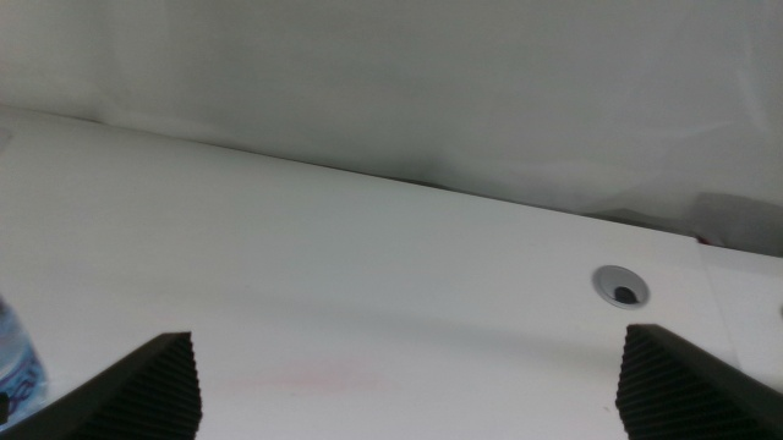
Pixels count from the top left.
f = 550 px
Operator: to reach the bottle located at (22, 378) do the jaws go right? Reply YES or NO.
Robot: NO
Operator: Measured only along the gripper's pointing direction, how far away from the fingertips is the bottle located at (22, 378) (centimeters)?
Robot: 20.1 cm
